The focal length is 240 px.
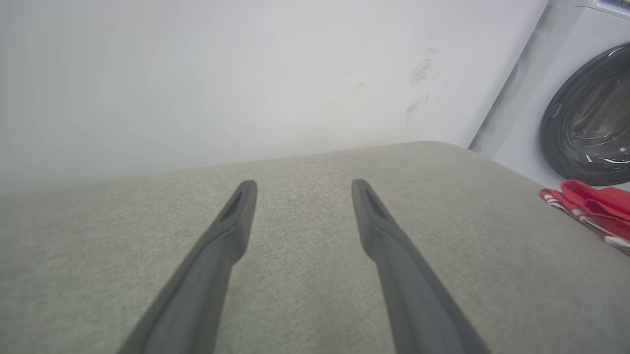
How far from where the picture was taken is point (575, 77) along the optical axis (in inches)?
28.36

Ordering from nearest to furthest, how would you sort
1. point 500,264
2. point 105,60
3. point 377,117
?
point 500,264 < point 105,60 < point 377,117

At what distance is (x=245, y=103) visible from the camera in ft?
1.357

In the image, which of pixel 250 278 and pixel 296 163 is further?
pixel 296 163

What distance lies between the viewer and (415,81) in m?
0.611

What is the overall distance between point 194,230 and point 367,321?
5.47 inches

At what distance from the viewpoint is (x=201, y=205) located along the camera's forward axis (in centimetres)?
21.3

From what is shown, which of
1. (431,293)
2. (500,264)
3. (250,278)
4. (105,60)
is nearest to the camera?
(431,293)

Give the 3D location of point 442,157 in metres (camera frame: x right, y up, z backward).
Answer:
(0.221, 0.020, -0.414)

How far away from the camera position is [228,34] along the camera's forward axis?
34.7 centimetres

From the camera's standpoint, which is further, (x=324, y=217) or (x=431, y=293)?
(x=324, y=217)

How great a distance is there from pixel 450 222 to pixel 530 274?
75 mm

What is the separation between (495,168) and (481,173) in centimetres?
6.2

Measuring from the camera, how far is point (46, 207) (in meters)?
0.185

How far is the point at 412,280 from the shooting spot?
6.2 cm

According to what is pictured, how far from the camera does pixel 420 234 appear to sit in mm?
222

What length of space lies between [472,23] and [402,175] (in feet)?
1.855

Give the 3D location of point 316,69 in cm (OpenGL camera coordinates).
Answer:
(0.4, 18.7, -45.1)

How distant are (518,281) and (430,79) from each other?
57.3 cm

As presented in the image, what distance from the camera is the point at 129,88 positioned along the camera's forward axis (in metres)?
0.319

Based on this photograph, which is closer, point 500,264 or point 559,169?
point 500,264

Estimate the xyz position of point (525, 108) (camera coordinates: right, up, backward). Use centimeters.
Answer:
(73.4, 21.0, -81.3)

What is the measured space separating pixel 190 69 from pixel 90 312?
12.61 inches
